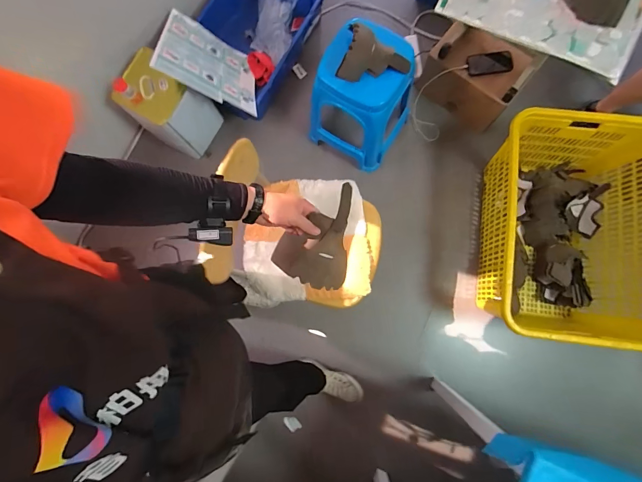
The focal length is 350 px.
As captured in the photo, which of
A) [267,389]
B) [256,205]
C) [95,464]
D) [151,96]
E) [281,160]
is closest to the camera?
[95,464]

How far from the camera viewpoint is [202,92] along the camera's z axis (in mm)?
1405

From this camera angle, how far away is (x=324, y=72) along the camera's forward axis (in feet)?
4.028

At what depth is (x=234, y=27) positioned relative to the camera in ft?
6.590

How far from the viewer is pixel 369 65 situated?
3.987 ft

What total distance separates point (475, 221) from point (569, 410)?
1.151 m

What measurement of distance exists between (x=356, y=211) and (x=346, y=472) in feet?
3.360

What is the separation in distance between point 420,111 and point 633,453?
6.205 ft

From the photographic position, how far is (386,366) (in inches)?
60.13

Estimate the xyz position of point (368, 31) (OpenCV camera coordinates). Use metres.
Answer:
(0.158, -0.693, 1.167)

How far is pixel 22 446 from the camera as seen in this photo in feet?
0.745

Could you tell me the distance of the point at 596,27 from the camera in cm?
102.3

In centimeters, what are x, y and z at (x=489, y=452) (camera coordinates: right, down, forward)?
(39.5, 49.5, 82.7)

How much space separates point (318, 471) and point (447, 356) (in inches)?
27.31

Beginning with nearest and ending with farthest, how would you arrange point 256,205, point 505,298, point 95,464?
point 95,464
point 256,205
point 505,298

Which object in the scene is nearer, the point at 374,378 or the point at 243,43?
the point at 374,378

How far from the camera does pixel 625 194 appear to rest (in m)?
1.394

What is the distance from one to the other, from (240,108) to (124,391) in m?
1.366

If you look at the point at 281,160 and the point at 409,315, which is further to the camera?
the point at 281,160

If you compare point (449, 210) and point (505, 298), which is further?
point (449, 210)

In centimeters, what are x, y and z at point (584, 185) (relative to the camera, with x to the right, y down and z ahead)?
(114.6, -24.3, 153.3)

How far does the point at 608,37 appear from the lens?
3.328ft

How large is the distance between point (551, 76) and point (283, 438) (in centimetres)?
195.5
